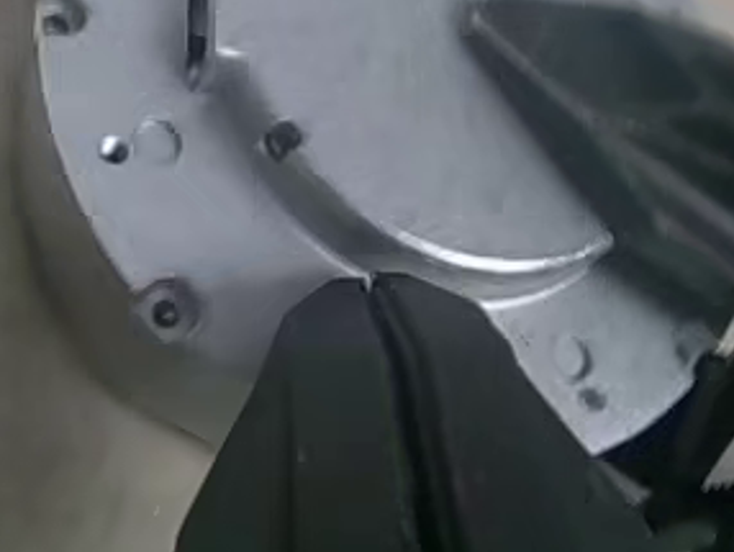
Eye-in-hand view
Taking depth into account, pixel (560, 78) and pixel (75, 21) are six centimetres apart.
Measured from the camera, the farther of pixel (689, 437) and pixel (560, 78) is pixel (689, 437).
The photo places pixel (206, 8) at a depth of eleven centimetres.
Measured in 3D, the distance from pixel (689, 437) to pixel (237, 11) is eight centimetres.
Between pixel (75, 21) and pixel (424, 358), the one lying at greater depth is pixel (75, 21).
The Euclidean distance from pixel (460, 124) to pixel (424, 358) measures five centimetres.
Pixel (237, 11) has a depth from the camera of eleven centimetres.
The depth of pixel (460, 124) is twelve centimetres.
